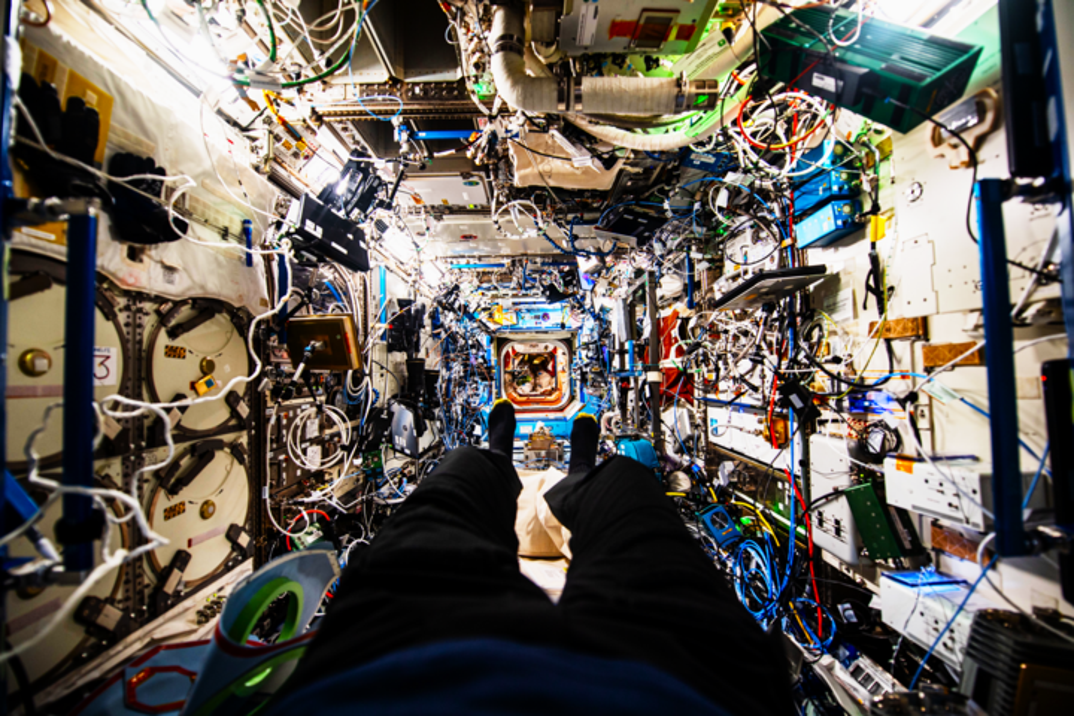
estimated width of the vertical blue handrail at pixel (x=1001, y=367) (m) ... 0.035
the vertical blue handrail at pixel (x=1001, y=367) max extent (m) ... 0.552
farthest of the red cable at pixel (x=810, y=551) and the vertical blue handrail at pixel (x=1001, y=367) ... red cable
